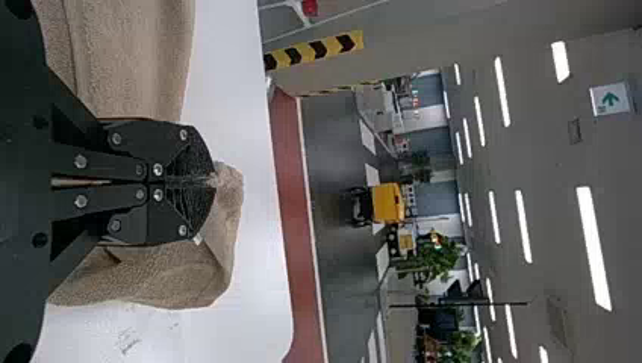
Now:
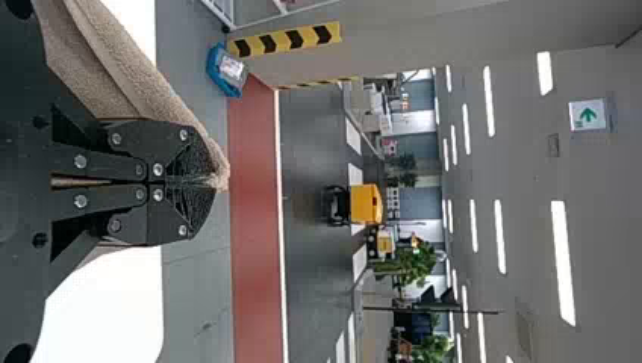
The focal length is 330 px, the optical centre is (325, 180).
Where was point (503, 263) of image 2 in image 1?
[529, 253]
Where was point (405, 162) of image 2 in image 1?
[418, 159]
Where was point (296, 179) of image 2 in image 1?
[320, 183]
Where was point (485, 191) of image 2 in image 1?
[504, 182]
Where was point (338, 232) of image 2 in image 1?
[361, 232]
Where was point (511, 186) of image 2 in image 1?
[532, 175]
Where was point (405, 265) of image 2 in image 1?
[427, 261]
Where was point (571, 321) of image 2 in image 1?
[607, 305]
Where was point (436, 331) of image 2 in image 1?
[462, 327]
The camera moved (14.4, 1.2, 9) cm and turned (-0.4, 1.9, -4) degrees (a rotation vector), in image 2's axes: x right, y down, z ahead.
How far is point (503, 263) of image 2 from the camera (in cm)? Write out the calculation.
Match in image 1: (529, 253)
Lens distortion: small
Corrected for the turn = (529, 253) rotated by (0.4, -1.9, 4) degrees = (509, 263)
Disparity in x = 509 - 503 = 6 px, too small to triangulate
Depth ≈ 552.1 cm
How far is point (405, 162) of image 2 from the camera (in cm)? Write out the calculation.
Match in image 1: (418, 159)
Lens distortion: small
Corrected for the turn = (418, 159) rotated by (0.4, -1.9, 4) degrees = (408, 163)
Disparity in x = 408 - 405 = 3 px, too small to triangulate
Depth ≈ 1344.4 cm
